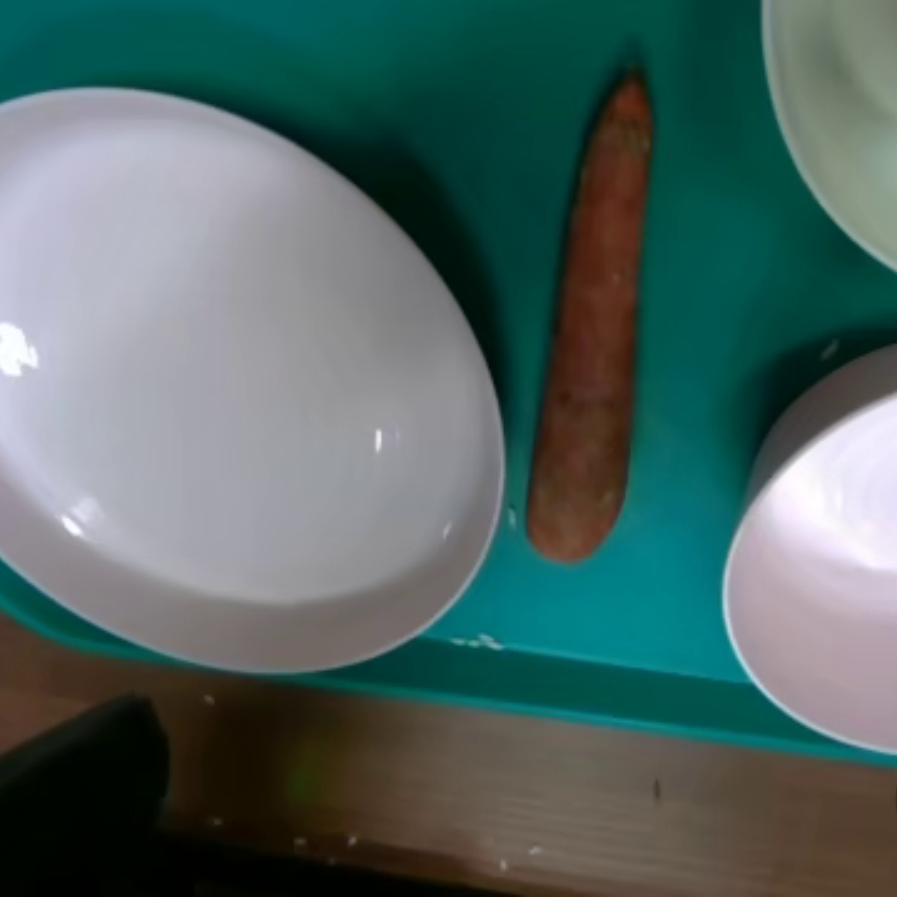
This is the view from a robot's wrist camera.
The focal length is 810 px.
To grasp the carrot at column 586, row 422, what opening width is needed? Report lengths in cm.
Around 2.0 cm, I'd say.
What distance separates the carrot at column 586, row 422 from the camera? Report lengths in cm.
Somewhere near 21.2 cm.
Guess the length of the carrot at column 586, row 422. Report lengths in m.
About 0.126 m, I think.
